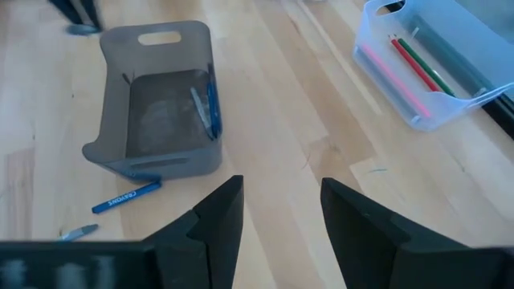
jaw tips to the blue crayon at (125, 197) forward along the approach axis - 16.8 cm
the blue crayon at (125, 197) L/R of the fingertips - left
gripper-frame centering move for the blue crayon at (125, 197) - left by 16.5 cm; down by 11.1 cm
